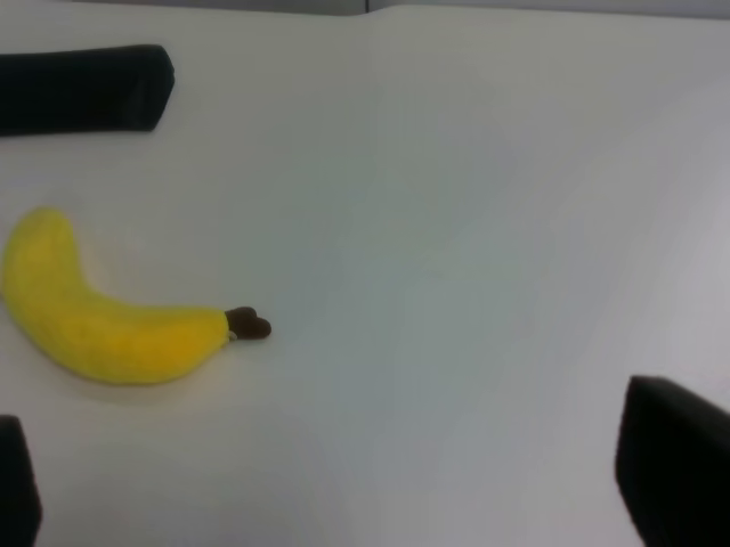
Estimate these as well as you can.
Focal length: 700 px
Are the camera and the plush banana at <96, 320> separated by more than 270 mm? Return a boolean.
true
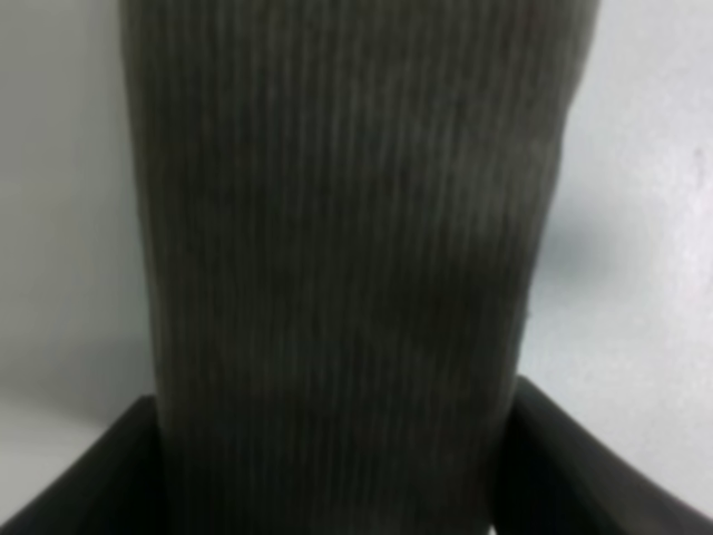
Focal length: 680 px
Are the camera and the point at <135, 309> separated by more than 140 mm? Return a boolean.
false
